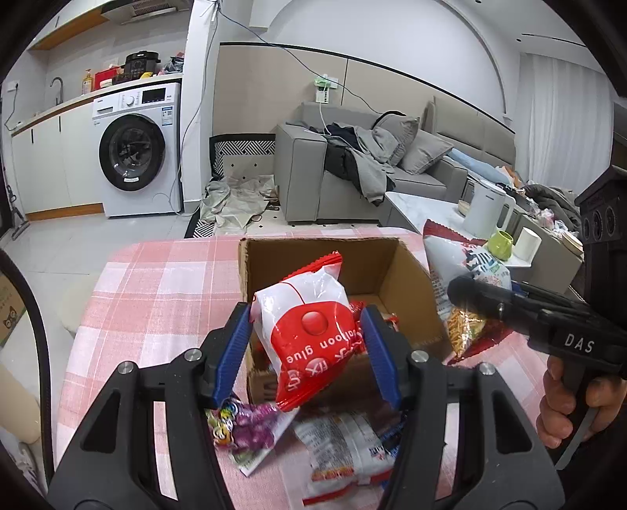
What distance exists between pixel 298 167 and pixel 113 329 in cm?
145.1

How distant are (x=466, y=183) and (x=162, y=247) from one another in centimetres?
253.4

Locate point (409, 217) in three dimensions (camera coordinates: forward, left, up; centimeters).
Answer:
(112.8, -50.6, 14.4)

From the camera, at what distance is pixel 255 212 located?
1.917 m

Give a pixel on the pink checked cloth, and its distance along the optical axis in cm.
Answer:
(156, 282), 39.8 cm

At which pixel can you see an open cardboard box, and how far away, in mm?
(395, 270), 378 mm

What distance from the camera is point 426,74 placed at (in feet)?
7.397

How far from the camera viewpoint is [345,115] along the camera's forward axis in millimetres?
2265

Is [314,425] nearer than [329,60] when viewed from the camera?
Yes

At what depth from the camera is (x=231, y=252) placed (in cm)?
51.3

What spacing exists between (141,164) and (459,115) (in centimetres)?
378.1

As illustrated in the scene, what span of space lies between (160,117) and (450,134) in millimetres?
3364

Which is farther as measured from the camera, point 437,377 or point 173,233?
point 173,233

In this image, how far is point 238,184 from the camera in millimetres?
2384

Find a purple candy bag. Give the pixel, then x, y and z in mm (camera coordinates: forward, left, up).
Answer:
(243, 427), at (183, 65, -182)

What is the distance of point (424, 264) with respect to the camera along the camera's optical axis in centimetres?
57.8

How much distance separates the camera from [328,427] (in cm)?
20.7

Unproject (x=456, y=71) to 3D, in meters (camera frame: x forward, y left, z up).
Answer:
(2.249, -2.103, 2.476)

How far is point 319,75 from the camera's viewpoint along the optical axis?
6.995 feet

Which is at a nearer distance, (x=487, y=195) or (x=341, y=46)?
(x=487, y=195)
